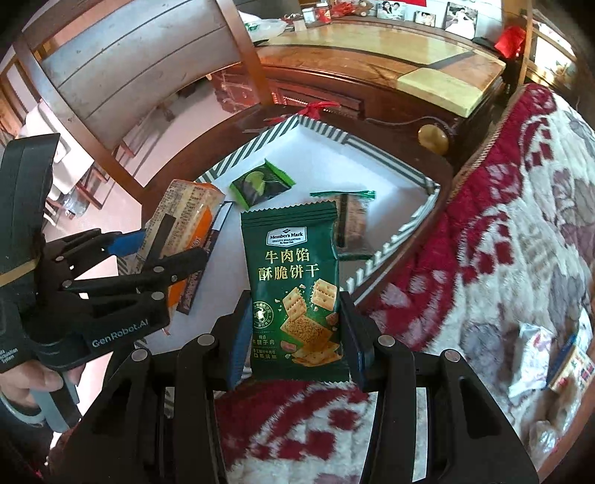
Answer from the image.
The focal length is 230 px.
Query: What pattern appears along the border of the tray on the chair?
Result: The border of the tray has green and white stripes.
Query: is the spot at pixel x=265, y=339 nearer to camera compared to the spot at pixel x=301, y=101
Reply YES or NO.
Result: YES
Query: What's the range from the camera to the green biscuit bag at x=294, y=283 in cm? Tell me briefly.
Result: Roughly 11.2 cm from the viewpoint.
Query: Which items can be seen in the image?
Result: Black grippers, snack packets, a tray, a wooden chair, a wooden table, a patterned fabric and part of a person's hand are visible.
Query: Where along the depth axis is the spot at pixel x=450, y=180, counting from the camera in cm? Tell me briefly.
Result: About 22.8 cm.
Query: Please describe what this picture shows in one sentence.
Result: A black gripper holds a green snack packet above a chair bearing a tray with other packaged items, beside a patterned fabric surface and a wooden table, while a second black gripper is held by a hand at the left.
